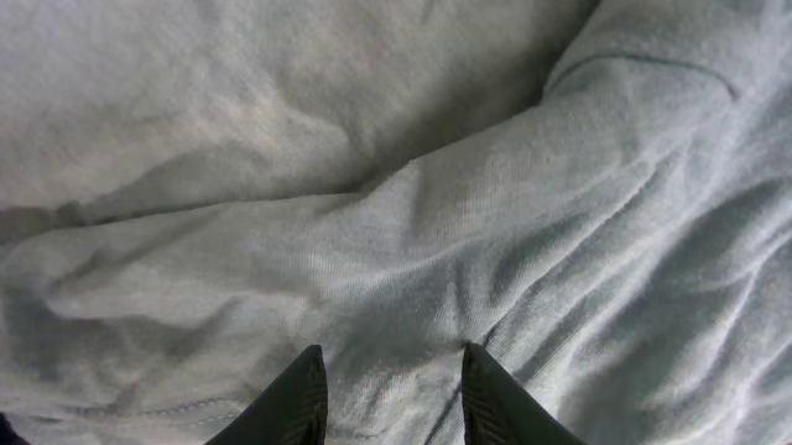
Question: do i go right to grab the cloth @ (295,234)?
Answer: No.

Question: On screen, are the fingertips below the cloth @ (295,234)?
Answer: Yes.

